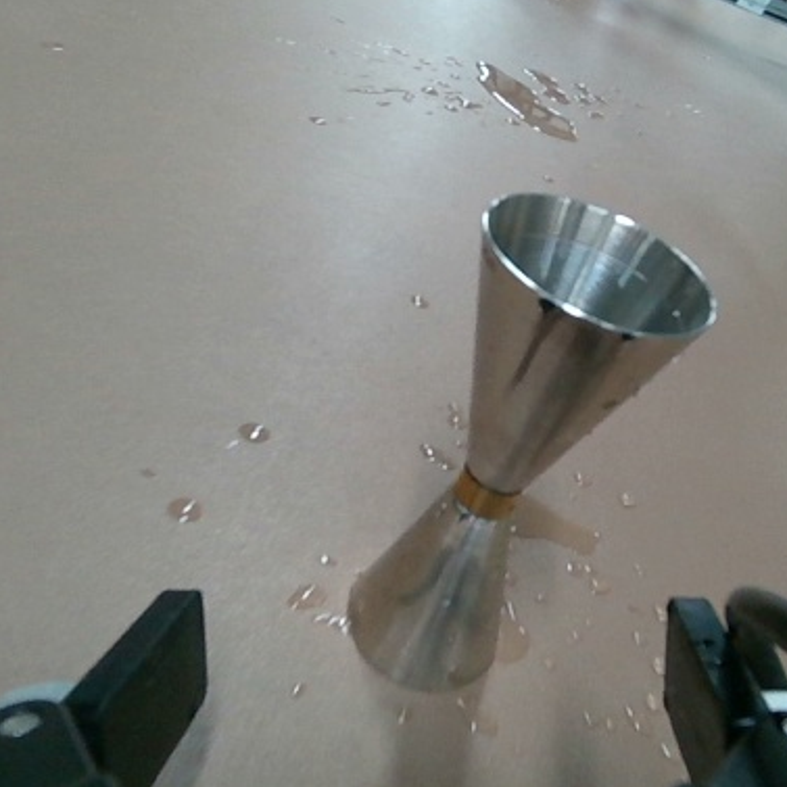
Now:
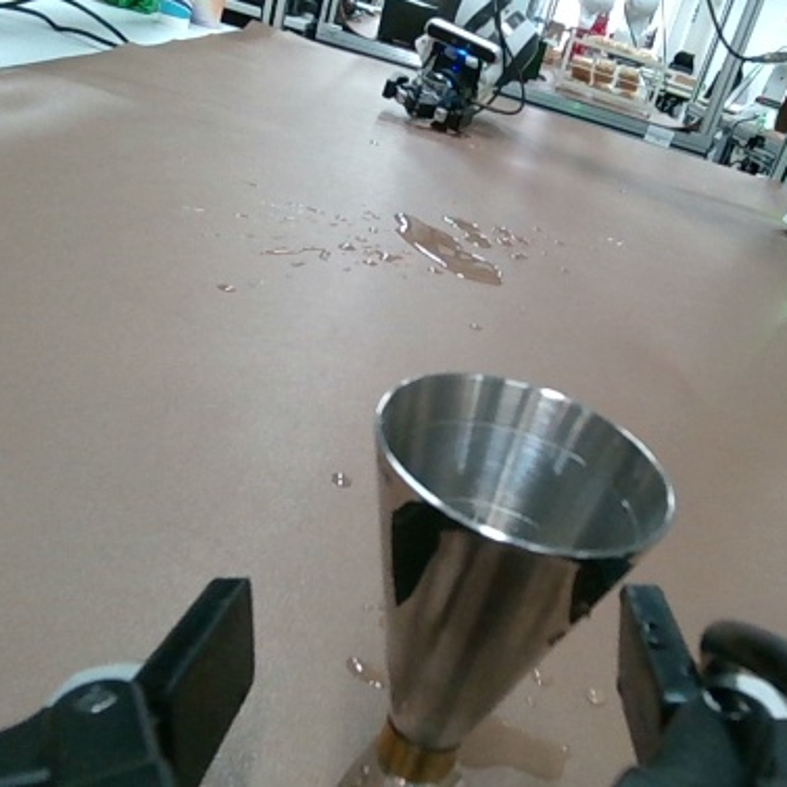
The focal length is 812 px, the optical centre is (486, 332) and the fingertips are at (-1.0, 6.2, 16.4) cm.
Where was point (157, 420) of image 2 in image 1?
[259, 234]
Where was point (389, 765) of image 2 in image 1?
[462, 501]
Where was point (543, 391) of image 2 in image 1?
[618, 218]
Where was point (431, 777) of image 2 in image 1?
[495, 515]
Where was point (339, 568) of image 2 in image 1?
[416, 373]
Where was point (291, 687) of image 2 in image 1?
[374, 458]
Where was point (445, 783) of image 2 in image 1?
[505, 524]
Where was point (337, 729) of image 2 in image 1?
[410, 494]
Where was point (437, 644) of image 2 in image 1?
[512, 401]
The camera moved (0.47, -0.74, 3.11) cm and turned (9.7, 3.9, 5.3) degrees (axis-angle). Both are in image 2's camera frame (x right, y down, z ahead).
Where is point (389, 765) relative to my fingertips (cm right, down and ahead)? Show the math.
In image 1: (462, 501)
Lens distortion: small
Corrected for the turn = (462, 501) rotated by (-9.7, -3.9, -5.3) degrees = (427, 656)
Shift in y = 656 - 765 = -109 px
Pixels from centre = 656 - 332 = 324 px
Depth = (focal length * move down - pixels from centre * move ahead) / shift = (812 * (-0.74) - 324 * 3.11) / (-109) = (-600.88 - 1007.64) / (-109) = -1608.52 / (-109) = 14.8 cm
Right of the camera = (x - centre x) * depth / focal length = (389 - 486) * 14.8 / 812 = -1.8 cm
Down from the camera = (y - centre y) * depth / focal length = (765 - 332) * 14.8 / 812 = 7.9 cm
Offset = (right, down, depth) - fingertips = (-1.8, 7.9, 14.8) - (-1.0, 6.2, 16.4) = (-0.8, 1.7, -1.6) cm
Between the fingers? maybe
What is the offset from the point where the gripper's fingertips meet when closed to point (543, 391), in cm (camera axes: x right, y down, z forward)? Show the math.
In image 1: (618, 218)
Lens distortion: small
Corrected for the turn = (618, 218) rotated by (-9.7, -3.9, -5.3) degrees = (556, 348)
Shift in y = 348 - 391 = -43 px
Pixels from centre = 348 - 332 = 16 px
Depth = (focal length * move down - pixels from centre * move ahead) / shift = (812 * (-0.74) - 16 * 3.11) / (-43) = (-600.88 - 49.76) / (-43) = -650.64 / (-43) = 15.1 cm
Right of the camera = (x - centre x) * depth / focal length = (543 - 486) * 15.1 / 812 = 1.1 cm
Down from the camera = (y - centre y) * depth / focal length = (391 - 332) * 15.1 / 812 = 1.1 cm
Offset = (right, down, depth) - fingertips = (1.1, 1.1, 15.1) - (-1.0, 6.2, 16.4) = (2.1, -5.1, -1.3) cm
Between the fingers? no
